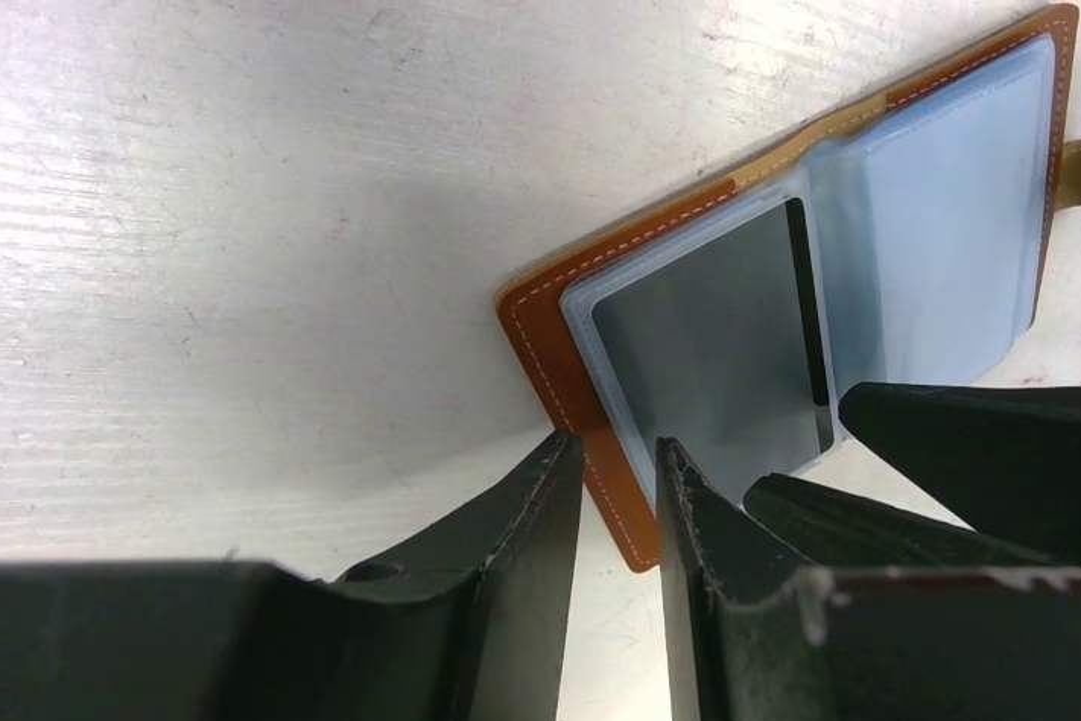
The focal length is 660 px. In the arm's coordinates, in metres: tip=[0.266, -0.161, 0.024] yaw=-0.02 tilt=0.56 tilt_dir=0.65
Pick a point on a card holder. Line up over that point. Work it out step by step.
Card holder: at (836, 273)
Spot straight below the gripper: (598, 424)
Offset right in the image ≈ 0.065 m
Offset up in the image ≈ 0.027 m
Image right, in the arm's axes = (cos(yaw), sin(yaw)) = (cos(-0.02), sin(-0.02)) = (1.000, -0.020)
Image up, in the arm's axes = (-sin(yaw), cos(yaw)) = (0.020, 1.000)
Move = offset right · image right + offset up · image up = 0.065 · (1.000, -0.020) + 0.027 · (0.020, 1.000) = (0.066, 0.026) m
Target = tip + move = (0.266, -0.161) + (0.066, 0.026) = (0.332, -0.135) m
Length of the move = √(0.066² + 0.026²) = 0.071 m
Lined up to begin with (within 0.02 m)? 0.071 ≥ 0.02, so no
